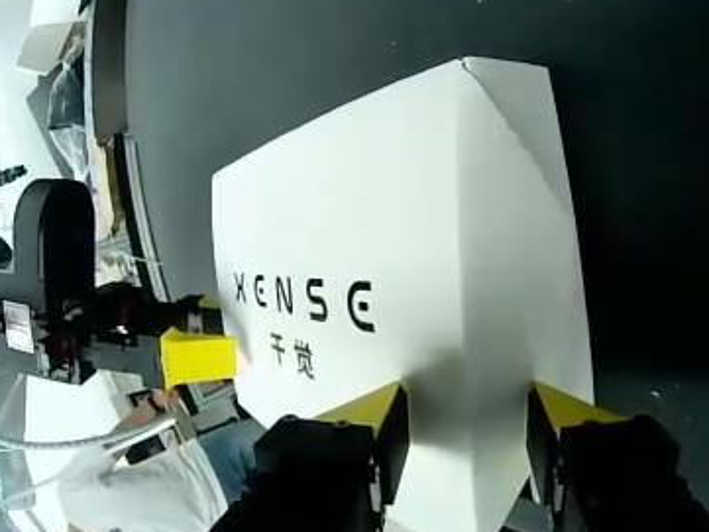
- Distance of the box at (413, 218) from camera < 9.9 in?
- Yes
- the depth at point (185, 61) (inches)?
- 14.6 in
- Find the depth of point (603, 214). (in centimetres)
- 11.0 cm
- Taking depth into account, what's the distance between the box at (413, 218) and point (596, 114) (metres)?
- 0.065 m
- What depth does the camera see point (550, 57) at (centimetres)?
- 10.7 cm
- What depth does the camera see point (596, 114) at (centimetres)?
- 10.2 cm
